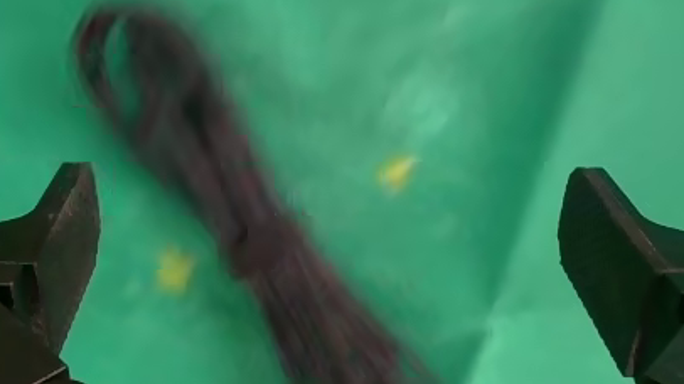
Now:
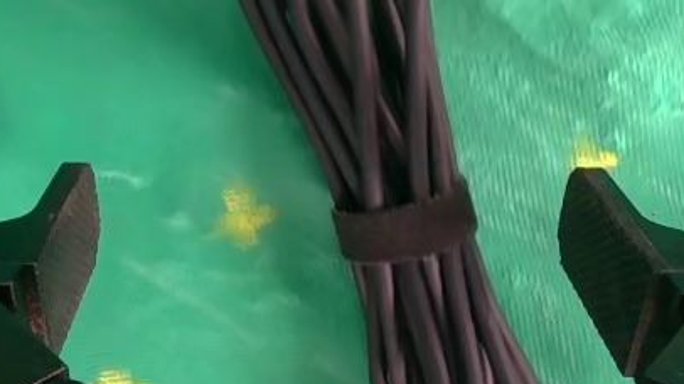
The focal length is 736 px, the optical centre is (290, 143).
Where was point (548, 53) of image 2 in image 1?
[340, 104]
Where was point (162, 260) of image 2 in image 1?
[129, 314]
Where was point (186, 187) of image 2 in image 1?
[130, 262]
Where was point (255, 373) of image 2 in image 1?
[211, 375]
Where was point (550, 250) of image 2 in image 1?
[384, 236]
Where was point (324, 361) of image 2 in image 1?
[255, 354]
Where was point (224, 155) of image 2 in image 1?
[149, 234]
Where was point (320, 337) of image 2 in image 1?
[247, 338]
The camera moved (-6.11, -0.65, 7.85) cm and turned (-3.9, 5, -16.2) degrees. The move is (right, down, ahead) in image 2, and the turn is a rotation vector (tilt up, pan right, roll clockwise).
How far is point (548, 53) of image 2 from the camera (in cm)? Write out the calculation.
Same point in image 1: (340, 104)
Lens distortion: small
With the camera's turn undone = (340, 104) rotated by (3.9, -5, 16.2) degrees = (293, 61)
Parallax in x = 293 - 548 = -255 px
Pixels from centre = 293 - 290 = 3 px
Depth = (focal length · move right - pixels from centre · move ahead) / parallax = (736 · (-6.11) - 3 · 7.85) / (-255) = (-4496.96 - 23.55) / (-255) = -4520.51 / (-255) = 17.7 cm
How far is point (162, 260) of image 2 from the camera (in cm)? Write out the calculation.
Same point in image 1: (129, 314)
Lens distortion: small
With the camera's turn undone = (129, 314) rotated by (3.9, -5, 16.2) degrees = (28, 205)
Parallax in x = 28 - 162 = -134 px
Pixels from centre = 28 - 290 = -262 px
Depth = (focal length · move right - pixels from centre · move ahead) / parallax = (736 · (-6.11) - (-262) · 7.85) / (-134) = (-4496.96 - (-2056.7)) / (-134) = -2440.26 / (-134) = 18.2 cm
